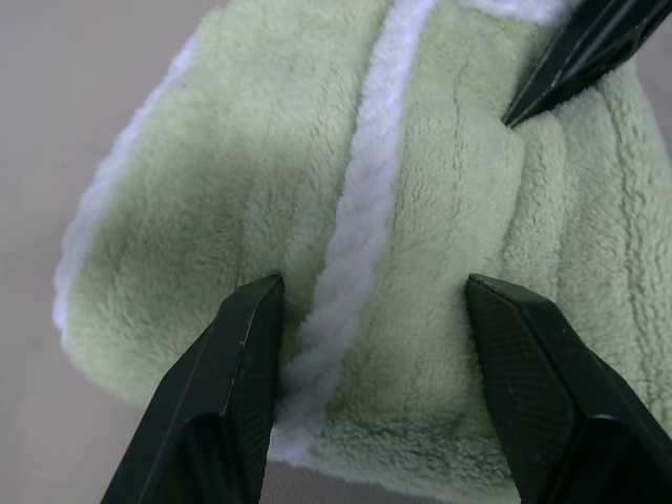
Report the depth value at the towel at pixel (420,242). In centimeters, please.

Around 9.2cm

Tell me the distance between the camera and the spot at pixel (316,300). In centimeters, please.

Around 8.9cm

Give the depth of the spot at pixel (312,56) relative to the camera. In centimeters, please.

Around 11.5cm

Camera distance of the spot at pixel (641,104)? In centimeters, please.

Around 11.0cm

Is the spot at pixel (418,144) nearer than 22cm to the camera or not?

Yes

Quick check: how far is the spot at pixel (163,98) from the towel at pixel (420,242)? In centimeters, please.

Around 7.7cm

